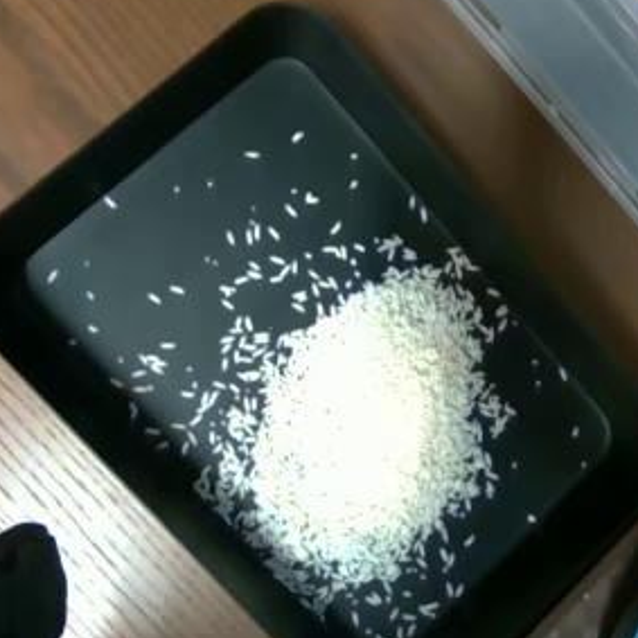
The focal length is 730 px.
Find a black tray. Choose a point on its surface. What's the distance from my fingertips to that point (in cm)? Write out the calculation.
Where the fingertips would meet: pixel (380, 560), depth ≈ 9.5 cm
Black tray: pixel (113, 233), depth ≈ 32.6 cm
Ahead = object depth − fingertip depth = 32.6 − 9.5 = 23.1 cm
Right of the fingertips ≈ -12.1 cm
Down from the fingertips ≈ -6.4 cm
Distance = √(ahead² + right² + down²) = √(23.1² + (-12.1)² + (-6.4)²) = 26.9 cm
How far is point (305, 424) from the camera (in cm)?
33.7
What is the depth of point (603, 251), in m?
0.364
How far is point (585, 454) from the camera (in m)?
0.358
